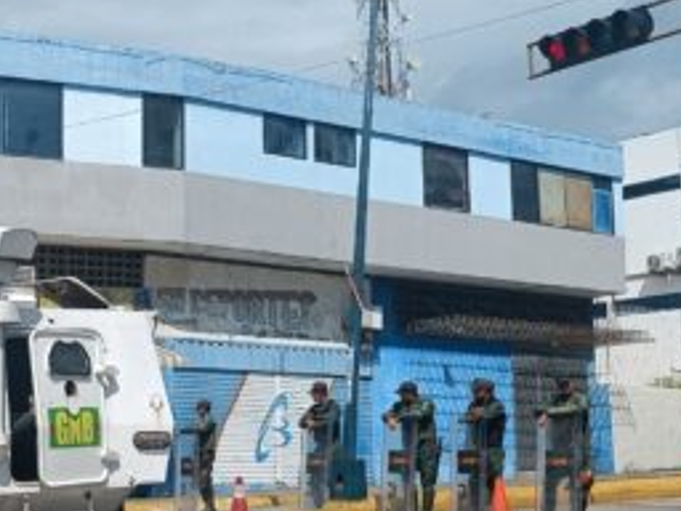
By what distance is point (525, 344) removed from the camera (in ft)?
124

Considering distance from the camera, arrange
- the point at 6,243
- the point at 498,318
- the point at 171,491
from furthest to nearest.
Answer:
the point at 498,318 → the point at 171,491 → the point at 6,243

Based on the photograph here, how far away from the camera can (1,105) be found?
2695 centimetres

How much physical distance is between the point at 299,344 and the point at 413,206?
14.4ft

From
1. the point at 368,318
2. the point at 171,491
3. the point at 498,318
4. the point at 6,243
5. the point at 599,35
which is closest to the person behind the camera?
the point at 6,243

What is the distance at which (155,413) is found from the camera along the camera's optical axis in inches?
470

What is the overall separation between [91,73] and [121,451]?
17.6 metres

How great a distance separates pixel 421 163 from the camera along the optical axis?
34.0 m

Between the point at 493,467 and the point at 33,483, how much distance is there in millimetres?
6313

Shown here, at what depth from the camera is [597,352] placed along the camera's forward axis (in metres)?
42.2

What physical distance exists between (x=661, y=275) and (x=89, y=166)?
24.9 metres

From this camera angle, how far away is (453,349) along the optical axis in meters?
35.7

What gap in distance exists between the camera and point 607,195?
129 feet

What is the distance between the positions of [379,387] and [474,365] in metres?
3.31

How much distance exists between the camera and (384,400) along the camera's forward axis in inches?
1337

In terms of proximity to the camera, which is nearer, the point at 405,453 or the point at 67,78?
the point at 405,453

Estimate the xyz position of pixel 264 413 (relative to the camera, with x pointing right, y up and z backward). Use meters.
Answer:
(-1.65, -3.45, -30.82)

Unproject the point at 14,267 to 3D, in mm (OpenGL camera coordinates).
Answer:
(-2736, -95, -11700)

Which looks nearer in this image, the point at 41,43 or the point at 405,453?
the point at 405,453

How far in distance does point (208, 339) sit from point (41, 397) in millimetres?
18490

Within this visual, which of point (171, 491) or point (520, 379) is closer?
point (171, 491)

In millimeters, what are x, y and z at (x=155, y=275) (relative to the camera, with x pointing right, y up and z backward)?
(-3854, -411, -29378)

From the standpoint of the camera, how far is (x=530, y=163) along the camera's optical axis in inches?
1456
